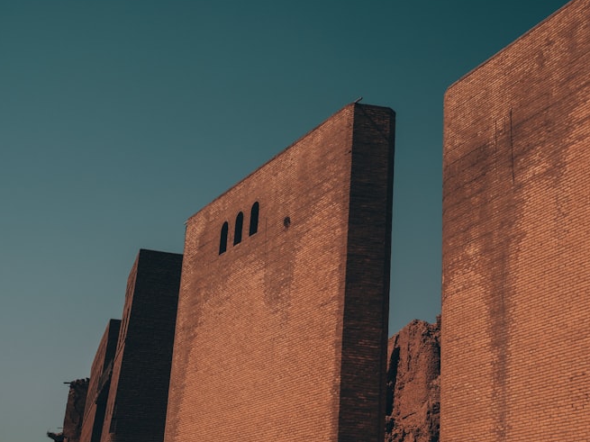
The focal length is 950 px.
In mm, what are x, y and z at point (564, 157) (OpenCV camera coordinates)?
(3071, -729, 10726)

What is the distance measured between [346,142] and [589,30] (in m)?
4.39

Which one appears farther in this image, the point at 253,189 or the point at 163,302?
the point at 163,302

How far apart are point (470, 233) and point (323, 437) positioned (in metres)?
3.48

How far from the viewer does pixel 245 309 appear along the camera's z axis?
15947 millimetres

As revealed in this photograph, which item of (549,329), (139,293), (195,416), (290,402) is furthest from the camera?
(139,293)

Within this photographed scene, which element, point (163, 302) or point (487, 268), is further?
point (163, 302)

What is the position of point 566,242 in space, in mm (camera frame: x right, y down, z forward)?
(3002, 240, 10422)

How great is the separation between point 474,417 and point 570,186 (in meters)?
2.90

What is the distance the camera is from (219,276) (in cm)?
1725

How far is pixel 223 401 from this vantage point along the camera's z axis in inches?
624

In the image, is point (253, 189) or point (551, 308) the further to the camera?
point (253, 189)

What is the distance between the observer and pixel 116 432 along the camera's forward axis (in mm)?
21283

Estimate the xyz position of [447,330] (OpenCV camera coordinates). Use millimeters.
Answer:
(1907, 1376, 11829)

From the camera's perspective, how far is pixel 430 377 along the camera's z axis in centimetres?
1948

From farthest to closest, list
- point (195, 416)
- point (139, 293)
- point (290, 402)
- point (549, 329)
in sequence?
1. point (139, 293)
2. point (195, 416)
3. point (290, 402)
4. point (549, 329)

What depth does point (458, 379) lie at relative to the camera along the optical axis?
37.5ft

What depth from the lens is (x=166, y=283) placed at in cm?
2298

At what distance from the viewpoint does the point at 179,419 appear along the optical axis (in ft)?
56.5

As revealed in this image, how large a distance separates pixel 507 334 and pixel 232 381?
612cm

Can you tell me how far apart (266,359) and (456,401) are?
13.9ft

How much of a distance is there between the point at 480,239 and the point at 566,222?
141 cm

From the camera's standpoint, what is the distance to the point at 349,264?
13490mm
